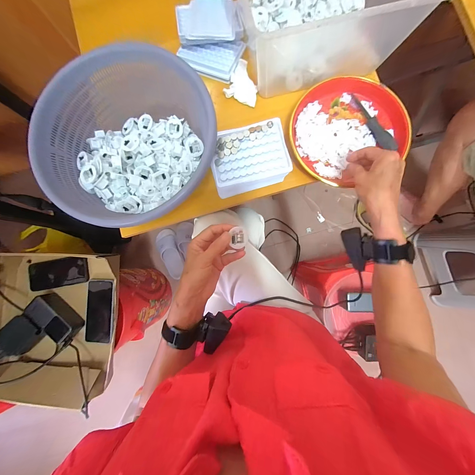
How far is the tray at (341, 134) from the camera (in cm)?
39.8
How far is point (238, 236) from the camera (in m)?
0.304
